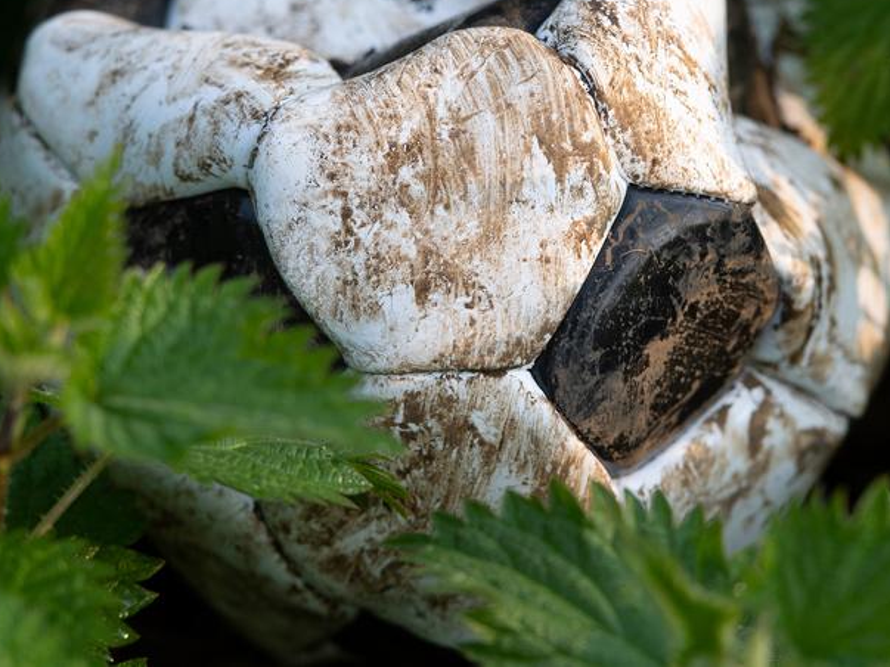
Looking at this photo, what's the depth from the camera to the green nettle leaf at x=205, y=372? approximately 0.463 m
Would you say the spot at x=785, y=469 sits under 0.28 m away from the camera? no
